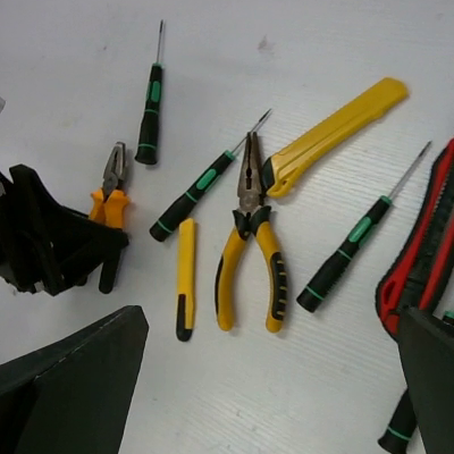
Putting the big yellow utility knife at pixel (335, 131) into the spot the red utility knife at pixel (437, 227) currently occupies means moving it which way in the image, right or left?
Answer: right
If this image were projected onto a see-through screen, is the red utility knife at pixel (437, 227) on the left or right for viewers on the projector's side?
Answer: right
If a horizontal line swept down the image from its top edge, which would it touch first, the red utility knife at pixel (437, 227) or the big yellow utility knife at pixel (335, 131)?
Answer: the big yellow utility knife
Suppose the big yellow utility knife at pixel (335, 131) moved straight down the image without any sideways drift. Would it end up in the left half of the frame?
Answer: no
